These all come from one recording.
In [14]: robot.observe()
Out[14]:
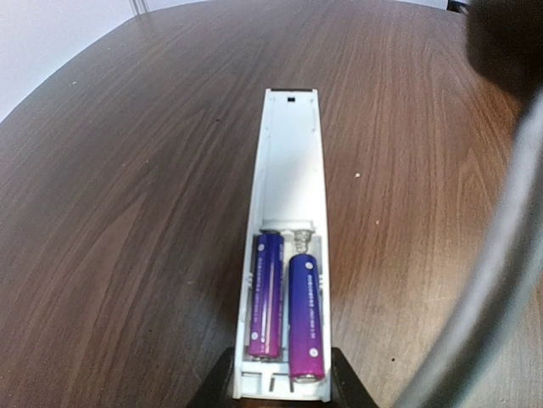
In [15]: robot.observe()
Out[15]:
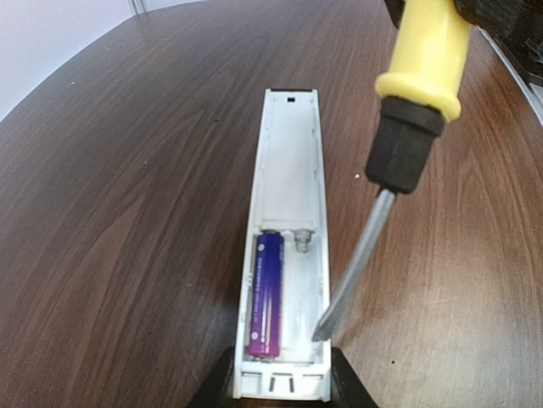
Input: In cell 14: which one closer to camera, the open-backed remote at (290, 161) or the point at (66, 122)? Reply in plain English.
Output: The open-backed remote at (290, 161).
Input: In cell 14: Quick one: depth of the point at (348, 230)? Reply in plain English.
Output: Somewhere near 5.0in.
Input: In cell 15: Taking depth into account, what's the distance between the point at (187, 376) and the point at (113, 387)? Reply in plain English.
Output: The distance is about 1.5in.
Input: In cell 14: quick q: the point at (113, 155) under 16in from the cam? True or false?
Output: true
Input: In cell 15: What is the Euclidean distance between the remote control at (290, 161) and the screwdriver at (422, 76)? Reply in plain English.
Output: I get 3.1in.
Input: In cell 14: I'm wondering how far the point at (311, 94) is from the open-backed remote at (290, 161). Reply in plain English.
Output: ~2.1in
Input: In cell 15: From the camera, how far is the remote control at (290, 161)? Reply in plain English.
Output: Roughly 4.7in from the viewpoint.
